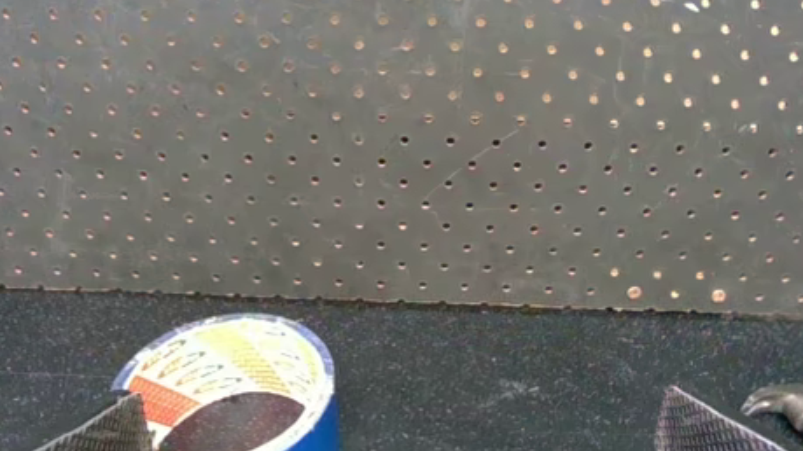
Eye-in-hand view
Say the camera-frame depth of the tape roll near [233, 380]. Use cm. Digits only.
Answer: 28.7
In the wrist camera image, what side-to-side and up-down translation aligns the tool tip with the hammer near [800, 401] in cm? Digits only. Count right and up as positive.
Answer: +18.9, -13.2
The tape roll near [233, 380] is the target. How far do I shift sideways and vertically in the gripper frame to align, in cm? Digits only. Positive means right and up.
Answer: -8.8, -13.2
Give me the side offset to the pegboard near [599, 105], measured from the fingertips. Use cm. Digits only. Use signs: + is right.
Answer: +10.3
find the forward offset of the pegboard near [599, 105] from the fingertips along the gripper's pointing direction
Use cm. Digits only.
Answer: 23.7
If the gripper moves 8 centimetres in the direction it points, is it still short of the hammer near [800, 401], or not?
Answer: yes
